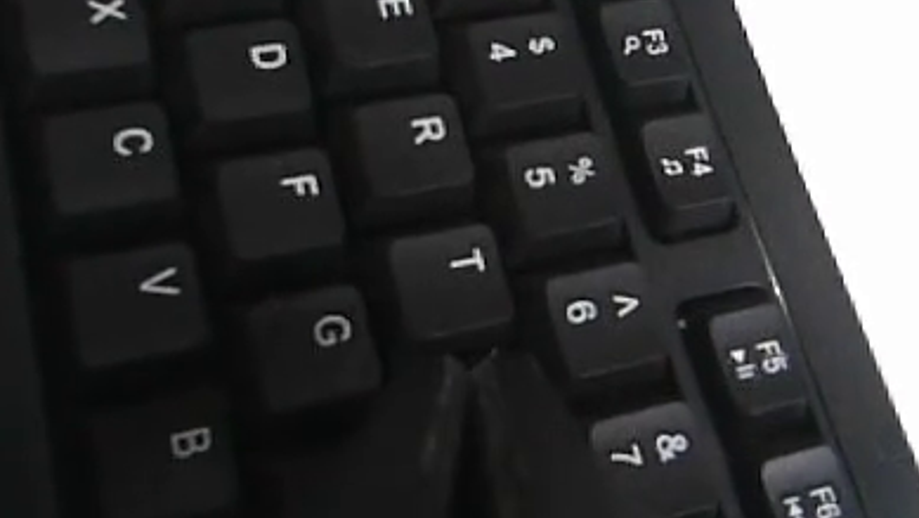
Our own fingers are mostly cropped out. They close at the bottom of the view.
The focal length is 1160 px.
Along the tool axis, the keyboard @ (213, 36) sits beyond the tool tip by 0.048 m.
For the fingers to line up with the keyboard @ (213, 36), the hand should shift 0.032 m to the left.
